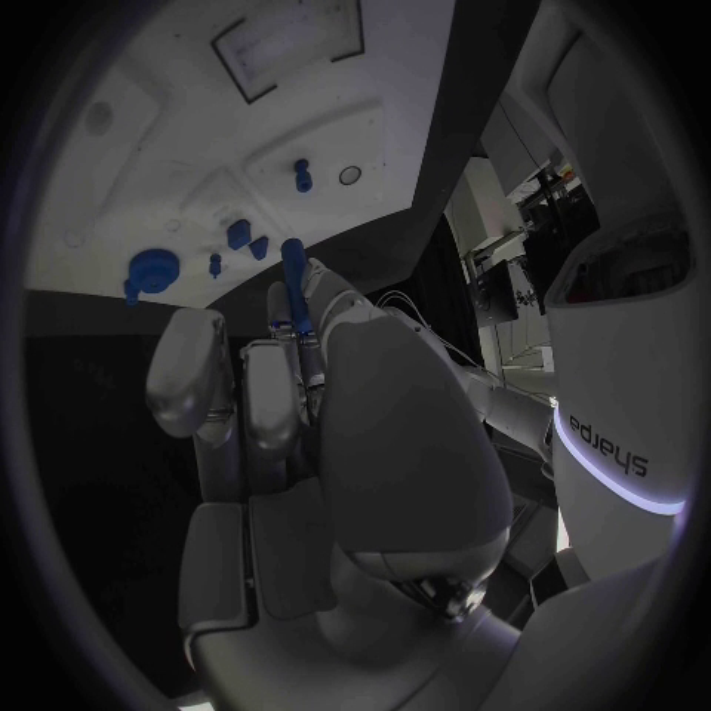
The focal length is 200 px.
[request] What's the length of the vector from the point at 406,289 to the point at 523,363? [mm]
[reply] 2953
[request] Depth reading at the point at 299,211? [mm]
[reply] 194
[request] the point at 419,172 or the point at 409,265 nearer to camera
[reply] point at 419,172
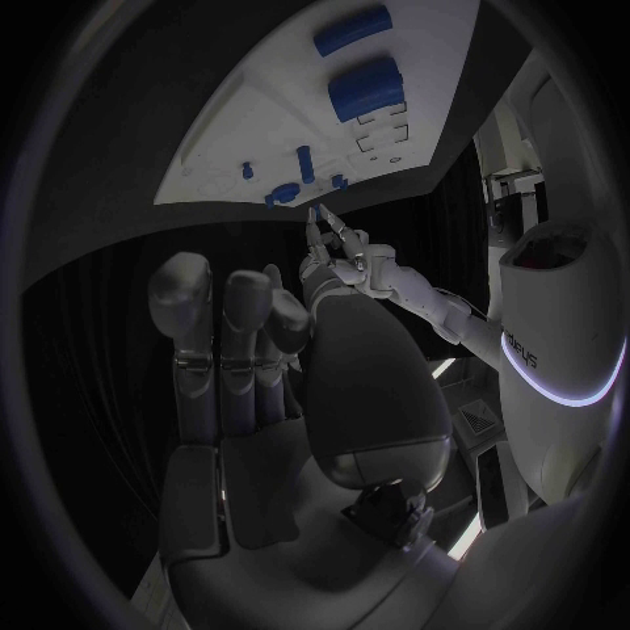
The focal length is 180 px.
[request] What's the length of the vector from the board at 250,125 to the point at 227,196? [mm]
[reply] 193
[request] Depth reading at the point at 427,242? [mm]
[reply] 1203
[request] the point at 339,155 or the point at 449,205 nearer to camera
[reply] point at 339,155
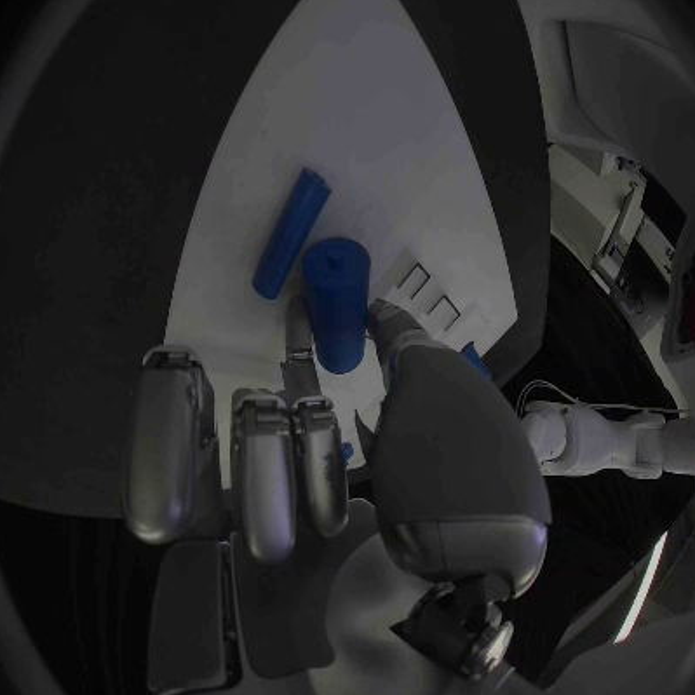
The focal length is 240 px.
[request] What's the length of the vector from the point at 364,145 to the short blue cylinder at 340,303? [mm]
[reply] 62
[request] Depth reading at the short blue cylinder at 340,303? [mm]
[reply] 107
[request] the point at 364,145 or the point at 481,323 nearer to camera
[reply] point at 364,145
